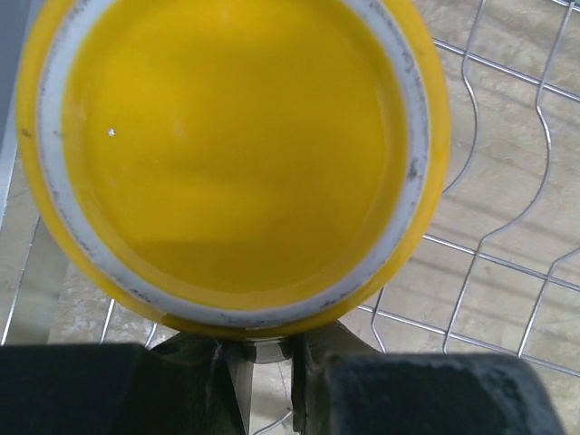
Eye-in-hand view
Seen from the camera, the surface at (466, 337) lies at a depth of 21.8 centimetres.
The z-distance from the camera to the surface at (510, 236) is 21.4 centimetres.
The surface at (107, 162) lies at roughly 7.8 centimetres from the camera.
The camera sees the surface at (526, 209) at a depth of 21.3 centimetres.
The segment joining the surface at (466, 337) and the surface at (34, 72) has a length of 24.1 centimetres.
